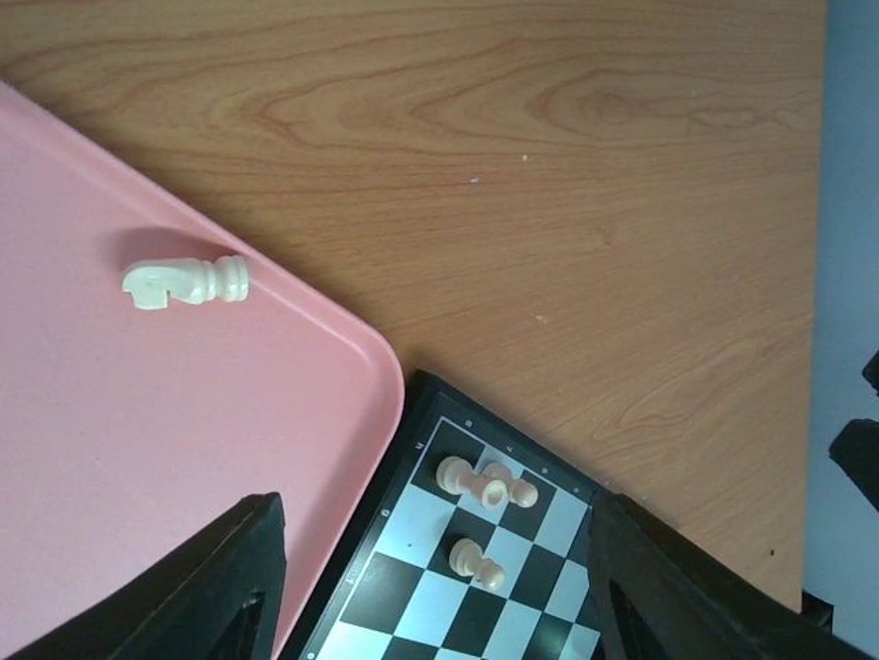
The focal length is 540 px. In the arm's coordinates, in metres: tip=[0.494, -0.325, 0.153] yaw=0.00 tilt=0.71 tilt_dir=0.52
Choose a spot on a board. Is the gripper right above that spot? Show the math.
Board: pixel (389, 598)
Where the gripper would land: (229, 395)
Offset right in the image ~ 0.061 m
Offset up in the image ~ -0.098 m
Image right, in the arm's axes = (cos(yaw), sin(yaw)) = (cos(0.00), sin(0.00)) = (1.000, 0.000)
Image up, in the arm's axes = (-sin(yaw), cos(yaw)) = (0.000, 1.000)
Move = offset right * image right + offset up * image up = 0.061 * (1.000, 0.000) + (-0.098) * (0.000, 1.000) = (0.061, -0.098) m
New position = tip + move = (0.494, -0.325) + (0.061, -0.098) = (0.555, -0.423) m
Length of the move = sqrt(0.061**2 + (-0.098)**2) = 0.115 m
Lined up (within 0.02 m)? 0.115 >= 0.02, so no
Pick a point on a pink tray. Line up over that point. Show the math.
Pink tray: pixel (144, 420)
Where the gripper would land: (229, 395)
Offset right in the image ~ -0.029 m
Offset up in the image ~ -0.005 m
Image right, in the arm's axes = (cos(yaw), sin(yaw)) = (cos(0.00), sin(0.00)) = (1.000, 0.000)
Image up, in the arm's axes = (-sin(yaw), cos(yaw)) = (0.000, 1.000)
Move = offset right * image right + offset up * image up = -0.029 * (1.000, 0.000) + (-0.005) * (0.000, 1.000) = (-0.029, -0.005) m
New position = tip + move = (0.494, -0.325) + (-0.029, -0.005) = (0.465, -0.330) m
Length of the move = sqrt((-0.029)**2 + (-0.005)**2) = 0.029 m
Already lined up (within 0.02 m)? 0.029 >= 0.02, so no
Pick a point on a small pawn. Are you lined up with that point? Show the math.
Small pawn: pixel (469, 563)
Where the gripper would land: (229, 395)
Offset right in the image ~ 0.097 m
Offset up in the image ~ -0.087 m
Image right, in the arm's axes = (cos(yaw), sin(yaw)) = (cos(0.00), sin(0.00)) = (1.000, 0.000)
Image up, in the arm's axes = (-sin(yaw), cos(yaw)) = (0.000, 1.000)
Move = offset right * image right + offset up * image up = 0.097 * (1.000, 0.000) + (-0.087) * (0.000, 1.000) = (0.097, -0.087) m
New position = tip + move = (0.494, -0.325) + (0.097, -0.087) = (0.591, -0.412) m
Length of the move = sqrt(0.097**2 + (-0.087)**2) = 0.130 m
Lined up (within 0.02 m)? 0.130 >= 0.02, so no
